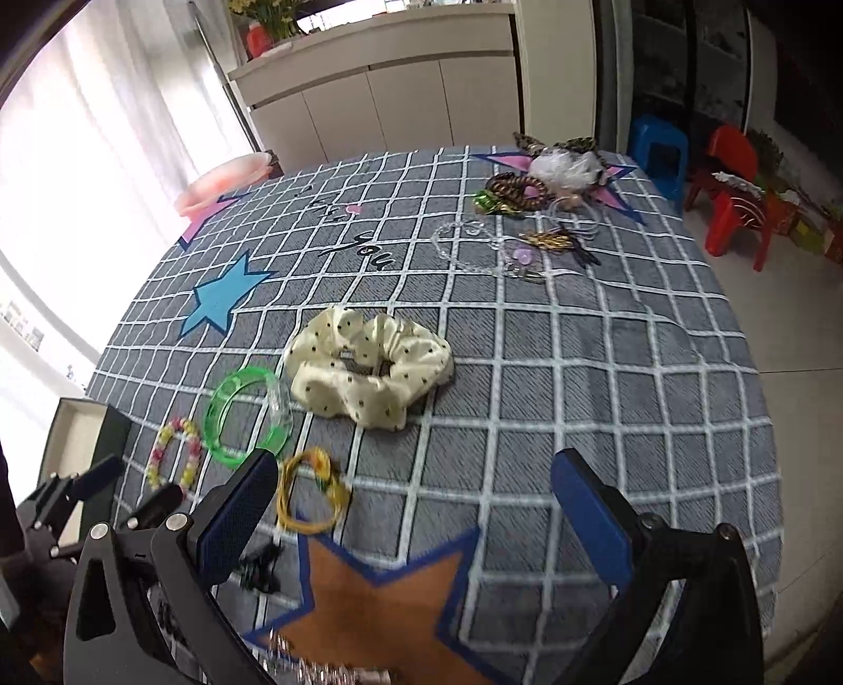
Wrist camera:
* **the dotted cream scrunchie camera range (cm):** 16.3
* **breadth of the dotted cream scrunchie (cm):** 8.6
